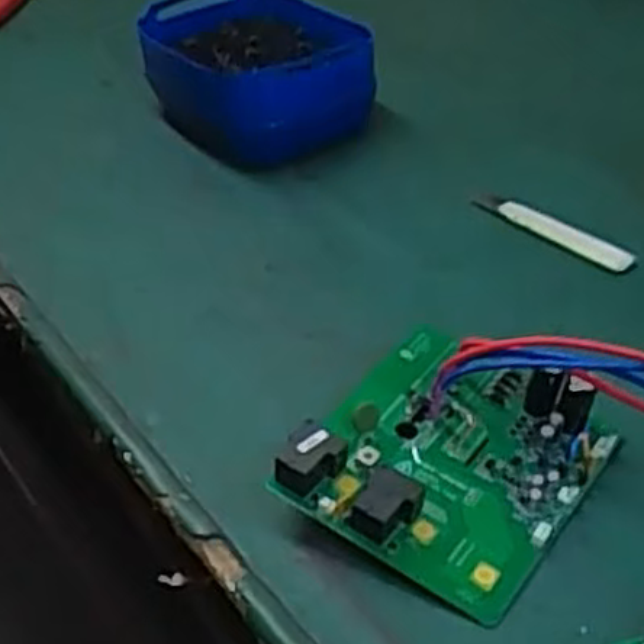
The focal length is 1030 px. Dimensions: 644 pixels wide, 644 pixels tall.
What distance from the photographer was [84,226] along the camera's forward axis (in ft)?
2.774

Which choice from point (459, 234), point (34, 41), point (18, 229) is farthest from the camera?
point (34, 41)

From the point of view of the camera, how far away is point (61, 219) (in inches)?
33.82

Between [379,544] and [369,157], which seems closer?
[379,544]

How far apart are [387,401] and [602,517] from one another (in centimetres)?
13.4

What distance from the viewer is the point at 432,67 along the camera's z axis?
105.2cm

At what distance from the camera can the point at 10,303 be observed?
745 mm

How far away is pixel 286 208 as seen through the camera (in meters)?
0.789

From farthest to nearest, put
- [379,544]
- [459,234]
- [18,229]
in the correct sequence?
1. [18,229]
2. [459,234]
3. [379,544]

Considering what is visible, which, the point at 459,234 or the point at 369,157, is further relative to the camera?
the point at 369,157

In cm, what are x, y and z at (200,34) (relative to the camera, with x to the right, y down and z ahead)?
(-10.9, -26.1, 97.0)

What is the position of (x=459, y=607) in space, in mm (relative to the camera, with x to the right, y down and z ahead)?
(67, 140, 494)

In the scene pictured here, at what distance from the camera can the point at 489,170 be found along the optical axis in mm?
823

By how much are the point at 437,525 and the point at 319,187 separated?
0.374 m

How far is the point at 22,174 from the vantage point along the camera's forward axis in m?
0.941

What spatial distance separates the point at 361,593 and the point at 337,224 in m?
0.325

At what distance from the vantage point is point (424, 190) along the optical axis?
2.663 ft

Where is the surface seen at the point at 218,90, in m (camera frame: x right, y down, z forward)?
(-0.087, -0.198, 0.909)

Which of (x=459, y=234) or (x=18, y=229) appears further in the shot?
(x=18, y=229)

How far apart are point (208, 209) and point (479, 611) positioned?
424 mm

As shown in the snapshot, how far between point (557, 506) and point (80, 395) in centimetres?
30.8

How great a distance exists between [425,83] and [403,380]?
51.8 centimetres

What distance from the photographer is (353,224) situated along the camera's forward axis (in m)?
0.772
